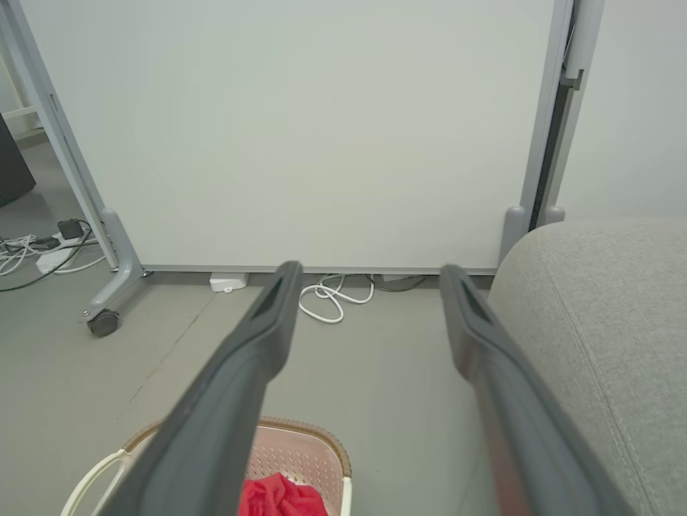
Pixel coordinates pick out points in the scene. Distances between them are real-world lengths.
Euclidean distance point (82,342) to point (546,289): 97.1 centimetres
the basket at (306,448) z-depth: 44.9 centimetres
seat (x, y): (678,330)
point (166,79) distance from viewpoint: 68.8 centimetres
